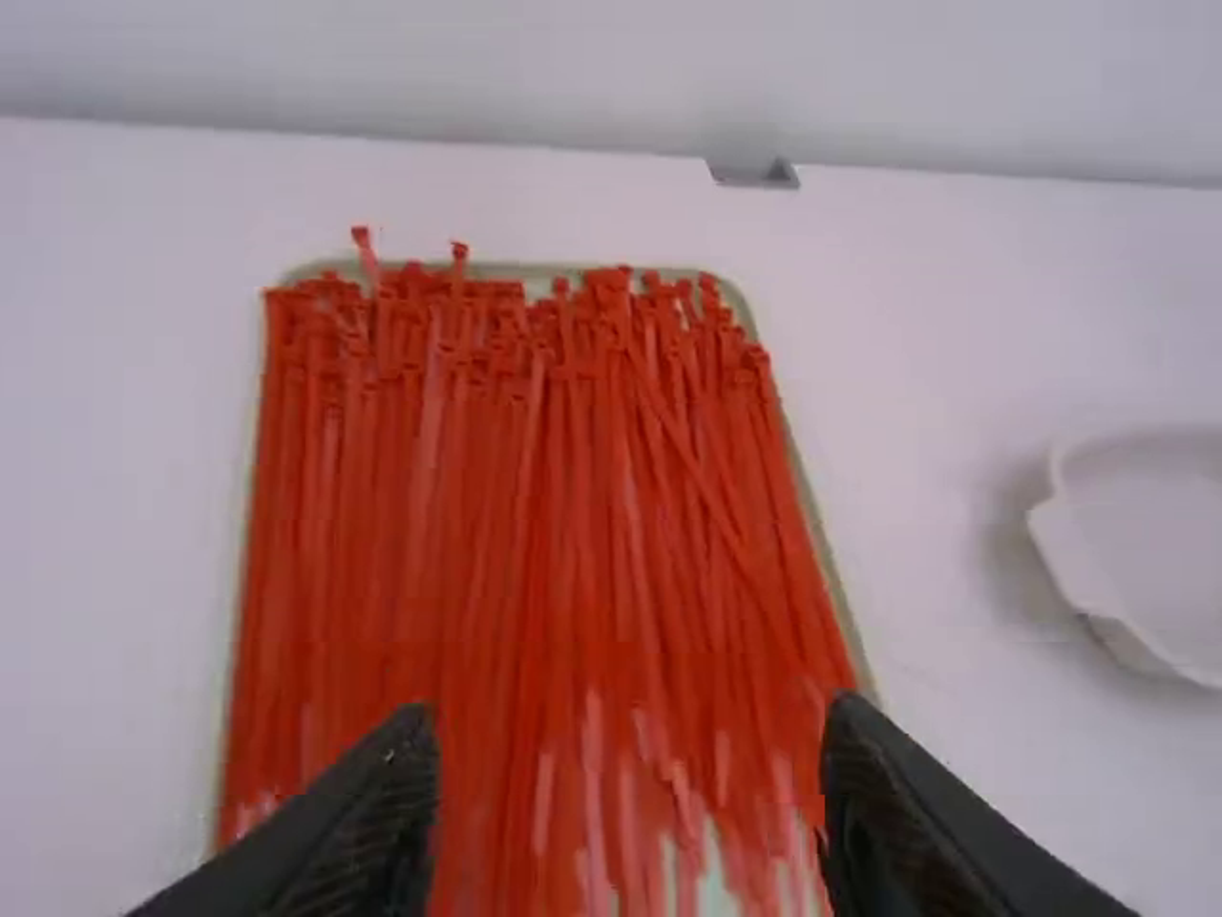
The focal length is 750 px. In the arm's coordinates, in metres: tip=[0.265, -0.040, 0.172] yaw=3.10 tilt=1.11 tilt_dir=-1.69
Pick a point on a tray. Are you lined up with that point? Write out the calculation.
Tray: pixel (827, 543)
Going straight down, the gripper lands: below the image
Error right in the image ≈ 0.130 m
Error up in the image ≈ 0.159 m
Image right, in the arm's axes = (cos(yaw), sin(yaw)) = (cos(3.10), sin(3.10)) = (-0.999, 0.042)
Image up, in the arm's axes = (-sin(yaw), cos(yaw)) = (-0.042, -0.999)
Move = error right × image right + error up × image up = 0.130 × (-0.999, 0.042) + 0.159 × (-0.042, -0.999) = (-0.137, -0.153) m
Goal = tip + move = (0.265, -0.040) + (-0.137, -0.153) = (0.128, -0.193) m
Distance to move = √((-0.137)² + (-0.153)²) = 0.205 m
Lined up (within 0.02 m)? 0.205 ≥ 0.02, so no
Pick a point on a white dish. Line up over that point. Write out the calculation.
White dish: pixel (1146, 564)
Going straight down, the gripper lands: below the image
Error right in the image ≈ 0.317 m
Error up in the image ≈ 0.167 m
Image right, in the arm's axes = (cos(yaw), sin(yaw)) = (cos(3.10), sin(3.10)) = (-0.999, 0.042)
Image up, in the arm's axes = (-sin(yaw), cos(yaw)) = (-0.042, -0.999)
Move = error right × image right + error up × image up = 0.317 × (-0.999, 0.042) + 0.167 × (-0.042, -0.999) = (-0.324, -0.154) m
Goal = tip + move = (0.265, -0.040) + (-0.324, -0.154) = (-0.059, -0.194) m
Distance to move = √((-0.324)² + (-0.154)²) = 0.359 m
Already lined up (within 0.02 m)? 0.359 ≥ 0.02, so no
